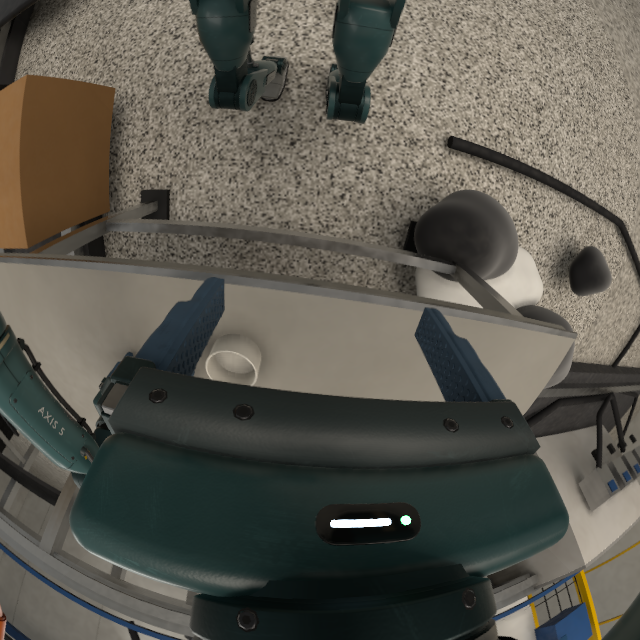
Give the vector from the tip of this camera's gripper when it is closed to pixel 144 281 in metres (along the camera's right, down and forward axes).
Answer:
(-0.252, -0.048, 0.191)

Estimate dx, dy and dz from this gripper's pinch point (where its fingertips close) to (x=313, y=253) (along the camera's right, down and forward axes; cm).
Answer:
(-3.1, -28.2, 104.8)

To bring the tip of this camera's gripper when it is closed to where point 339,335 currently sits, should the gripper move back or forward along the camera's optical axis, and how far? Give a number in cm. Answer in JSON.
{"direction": "forward", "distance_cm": 24.2}

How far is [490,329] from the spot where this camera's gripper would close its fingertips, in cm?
36.4

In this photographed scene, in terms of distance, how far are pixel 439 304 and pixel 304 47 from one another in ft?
3.670

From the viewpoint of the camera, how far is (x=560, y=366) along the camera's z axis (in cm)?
88.7

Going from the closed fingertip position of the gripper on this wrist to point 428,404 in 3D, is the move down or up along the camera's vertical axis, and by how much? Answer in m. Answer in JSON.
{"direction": "down", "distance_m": 0.029}

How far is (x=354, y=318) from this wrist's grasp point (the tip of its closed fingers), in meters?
0.232

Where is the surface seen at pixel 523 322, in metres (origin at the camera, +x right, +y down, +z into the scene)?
(0.342, 0.004, 0.388)

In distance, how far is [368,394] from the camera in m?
0.460

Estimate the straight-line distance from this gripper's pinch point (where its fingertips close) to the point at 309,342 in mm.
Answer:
252

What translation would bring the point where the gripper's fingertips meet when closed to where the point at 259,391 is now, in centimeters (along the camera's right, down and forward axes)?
(-1.7, 2.3, -8.9)

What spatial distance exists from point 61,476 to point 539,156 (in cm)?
742.0

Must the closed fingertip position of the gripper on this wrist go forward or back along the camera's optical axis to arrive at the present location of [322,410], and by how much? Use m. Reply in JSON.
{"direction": "back", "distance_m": 0.090}

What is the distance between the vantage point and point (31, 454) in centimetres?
209.9

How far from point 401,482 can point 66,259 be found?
52.1 cm

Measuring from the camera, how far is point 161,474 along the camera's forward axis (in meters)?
0.040

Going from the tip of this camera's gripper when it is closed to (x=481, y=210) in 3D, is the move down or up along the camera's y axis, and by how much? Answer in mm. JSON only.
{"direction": "up", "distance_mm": 353}

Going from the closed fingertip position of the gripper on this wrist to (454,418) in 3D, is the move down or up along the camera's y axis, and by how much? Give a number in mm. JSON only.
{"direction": "down", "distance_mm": 32}

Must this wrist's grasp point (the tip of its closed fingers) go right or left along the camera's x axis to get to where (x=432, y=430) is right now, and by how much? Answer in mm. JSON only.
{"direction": "right", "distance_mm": 24}
